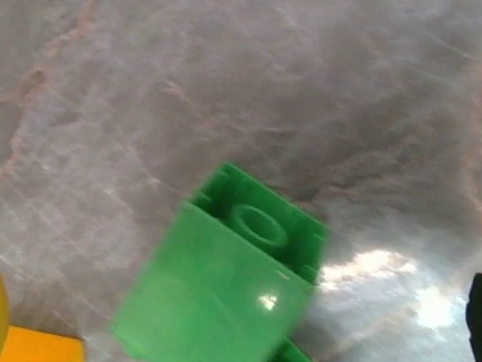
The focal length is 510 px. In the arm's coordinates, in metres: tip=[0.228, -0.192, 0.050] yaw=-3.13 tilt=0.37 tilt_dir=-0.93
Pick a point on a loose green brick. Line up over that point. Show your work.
Loose green brick: at (228, 309)
Where the gripper would land: (237, 277)
Error right in the picture: about -0.002 m
Error up in the picture: about -0.007 m
Picture right, in the arm's axes = (cos(yaw), sin(yaw)) = (cos(-3.13), sin(-3.13)) = (-1.000, -0.012)
Picture up, in the arm's axes = (-sin(yaw), cos(yaw)) = (0.012, -1.000)
Move = error right * picture right + error up * picture up = -0.002 * (-1.000, -0.012) + (-0.007) * (0.012, -1.000) = (0.002, 0.007) m
New position = tip + move = (0.228, -0.192) + (0.002, 0.007) = (0.230, -0.185) m
Distance to move = sqrt(0.002^2 + 0.007^2) = 0.007 m
Already lined up (within 0.02 m)? 0.007 < 0.02, so yes
